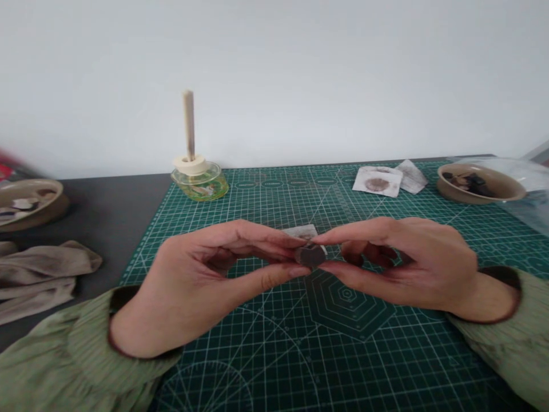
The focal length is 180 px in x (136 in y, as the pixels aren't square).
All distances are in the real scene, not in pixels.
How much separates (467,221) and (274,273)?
31.0 centimetres

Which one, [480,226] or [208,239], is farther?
[480,226]

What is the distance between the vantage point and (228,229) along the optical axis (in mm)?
128

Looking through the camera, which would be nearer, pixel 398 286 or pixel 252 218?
pixel 398 286

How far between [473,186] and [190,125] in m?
0.44

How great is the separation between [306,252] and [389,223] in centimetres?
5.9

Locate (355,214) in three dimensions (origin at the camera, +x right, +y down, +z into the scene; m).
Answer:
(0.126, 0.017, 0.265)

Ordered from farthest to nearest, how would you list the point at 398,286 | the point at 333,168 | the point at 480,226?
the point at 333,168, the point at 480,226, the point at 398,286

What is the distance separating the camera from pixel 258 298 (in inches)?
7.45

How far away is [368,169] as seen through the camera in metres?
0.32

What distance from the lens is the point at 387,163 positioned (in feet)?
1.19

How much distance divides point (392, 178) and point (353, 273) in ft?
0.87

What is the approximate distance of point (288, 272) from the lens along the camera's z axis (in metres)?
0.13

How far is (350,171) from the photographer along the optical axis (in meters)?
0.34

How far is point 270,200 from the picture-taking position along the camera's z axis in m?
0.30

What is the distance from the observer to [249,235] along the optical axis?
5.04 inches

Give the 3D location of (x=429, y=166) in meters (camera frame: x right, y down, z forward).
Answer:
(0.327, -0.112, 0.351)

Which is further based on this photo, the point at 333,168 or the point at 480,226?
the point at 333,168

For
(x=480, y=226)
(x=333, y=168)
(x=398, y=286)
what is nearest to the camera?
(x=398, y=286)

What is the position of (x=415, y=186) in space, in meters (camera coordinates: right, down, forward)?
(0.243, -0.045, 0.289)

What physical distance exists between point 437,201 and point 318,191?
0.650 ft

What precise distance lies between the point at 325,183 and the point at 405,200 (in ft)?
0.46

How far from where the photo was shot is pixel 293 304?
183mm
